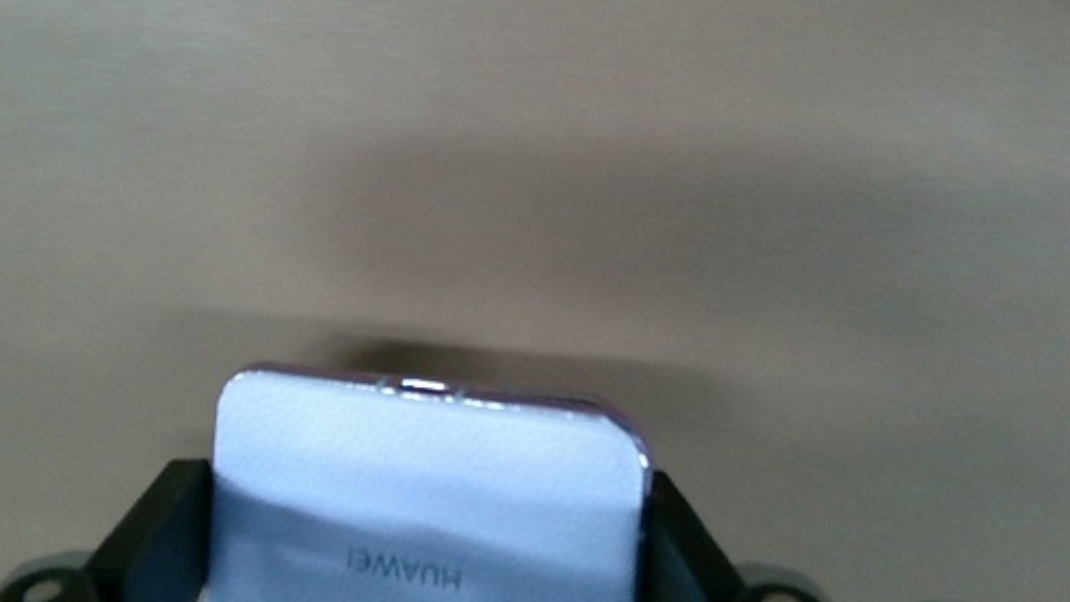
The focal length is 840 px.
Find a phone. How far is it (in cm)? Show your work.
Position in the image: (423, 542)
Opposite edges: (213, 533), (636, 558)
Size in pixels = √((636 - 213)² + (558 - 533)²) = 424 px
True size ≈ 6.9 cm
Distance = focal length · true size / size in pixels = 840 · 6.9 / 424 = 13.7 cm
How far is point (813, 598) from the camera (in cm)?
10.9
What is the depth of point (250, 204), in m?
0.180
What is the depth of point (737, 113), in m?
0.177
